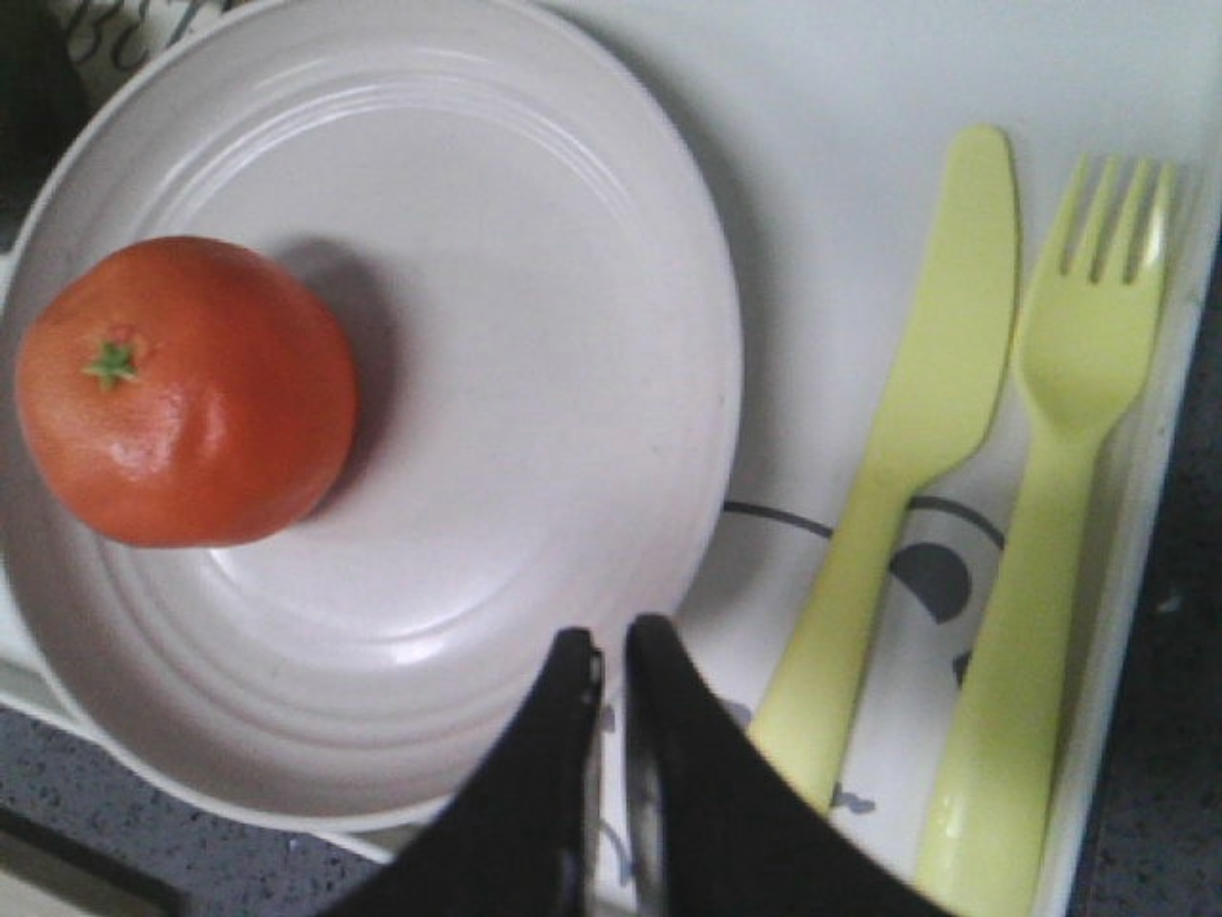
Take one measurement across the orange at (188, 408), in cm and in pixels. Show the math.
True size ~ 6.6 cm
Edges: (188, 237), (188, 547)
Apparent size = 547 - 237 = 310 px
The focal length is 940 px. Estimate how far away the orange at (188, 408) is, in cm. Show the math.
Depth = focal length * true size / apparent size = 940 * 6.6 / 310 = 20.0 cm
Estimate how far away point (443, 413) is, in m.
0.234
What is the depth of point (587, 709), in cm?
9.1
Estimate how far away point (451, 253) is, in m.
0.240
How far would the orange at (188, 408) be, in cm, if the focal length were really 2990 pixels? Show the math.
Depth = focal length * true size / apparent size = 2990 * 6.6 / 310 = 63.7 cm
